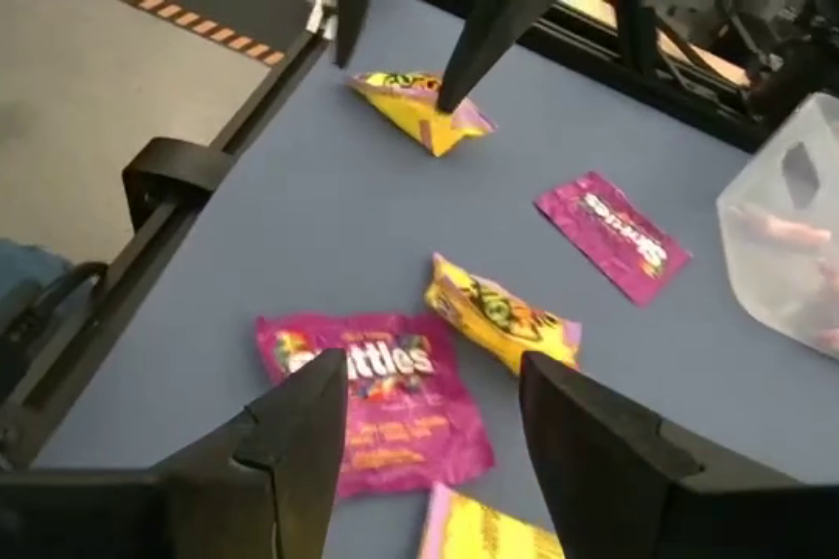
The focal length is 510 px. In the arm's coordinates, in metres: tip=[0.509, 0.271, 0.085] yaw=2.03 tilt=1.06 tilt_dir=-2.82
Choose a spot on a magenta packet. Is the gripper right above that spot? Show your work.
Magenta packet: pixel (417, 444)
Where the gripper would land: (367, 479)
Offset right in the image ≈ 0.017 m
Offset up in the image ≈ 0.014 m
Image right, in the arm's axes = (cos(yaw), sin(yaw)) = (cos(2.03), sin(2.03)) = (-0.443, 0.896)
Image up, in the arm's axes = (-sin(yaw), cos(yaw)) = (-0.896, -0.443)
Move = offset right × image right + offset up × image up = 0.017 × (-0.443, 0.896) + 0.014 × (-0.896, -0.443) = (-0.020, 0.009) m
Target = tip + move = (0.509, 0.271) + (-0.020, 0.009) = (0.489, 0.280) m
Distance to move = √((-0.020)² + 0.009²) = 0.022 m
Lined up (within 0.02 m)? 0.022 ≥ 0.02, so no
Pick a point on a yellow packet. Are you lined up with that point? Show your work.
Yellow packet: pixel (469, 533)
Where the gripper would land: (367, 479)
Offset right in the image ≈ 0.035 m
Offset up in the image ≈ -0.014 m
Image right, in the arm's axes = (cos(yaw), sin(yaw)) = (cos(2.03), sin(2.03)) = (-0.443, 0.896)
Image up, in the arm's axes = (-sin(yaw), cos(yaw)) = (-0.896, -0.443)
Move = offset right × image right + offset up × image up = 0.035 × (-0.443, 0.896) + (-0.014) × (-0.896, -0.443) = (-0.003, 0.038) m
Target = tip + move = (0.509, 0.271) + (-0.003, 0.038) = (0.506, 0.309) m
Distance to move = √((-0.003)² + 0.038²) = 0.038 m
Lined up (within 0.02 m)? 0.038 ≥ 0.02, so no
